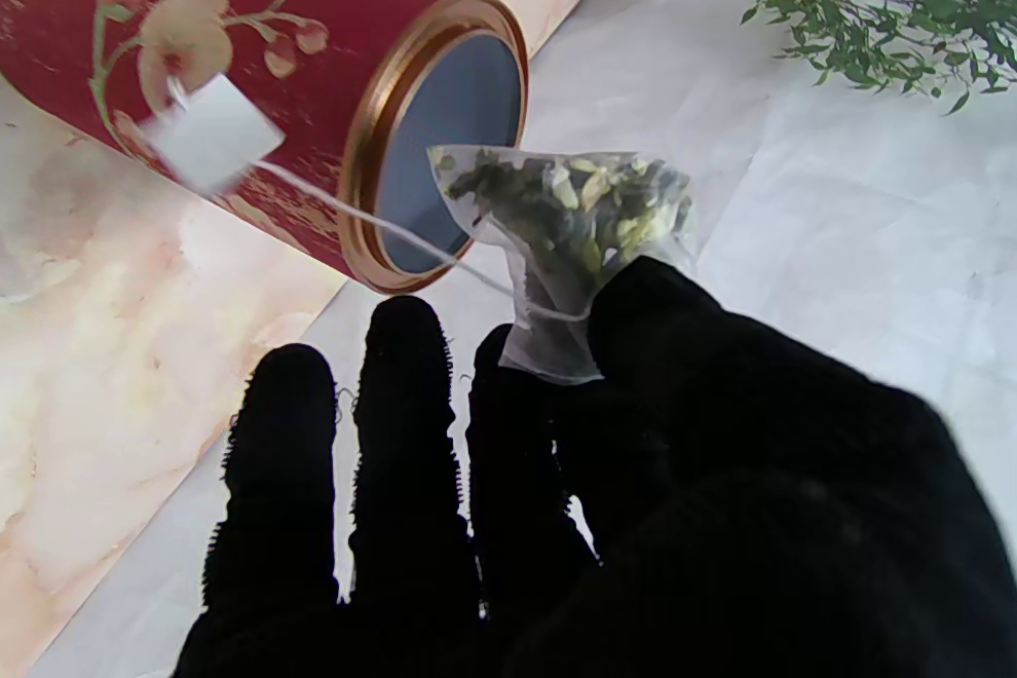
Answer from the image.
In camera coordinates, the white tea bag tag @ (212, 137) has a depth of 156 mm.
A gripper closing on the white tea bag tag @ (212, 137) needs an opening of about 25 mm.
